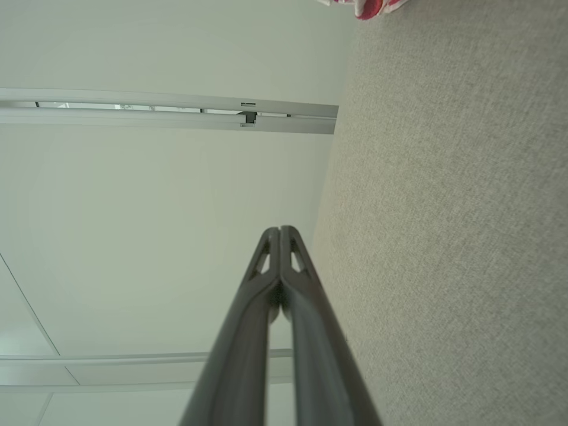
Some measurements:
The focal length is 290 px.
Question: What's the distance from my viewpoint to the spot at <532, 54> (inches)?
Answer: 5.5 inches

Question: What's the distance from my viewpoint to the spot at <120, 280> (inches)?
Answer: 28.7 inches

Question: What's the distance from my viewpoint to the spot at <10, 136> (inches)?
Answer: 20.5 inches

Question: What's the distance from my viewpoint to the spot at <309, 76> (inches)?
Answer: 23.1 inches

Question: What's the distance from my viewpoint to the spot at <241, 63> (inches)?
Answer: 21.2 inches

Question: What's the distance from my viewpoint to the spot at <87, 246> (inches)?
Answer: 26.3 inches

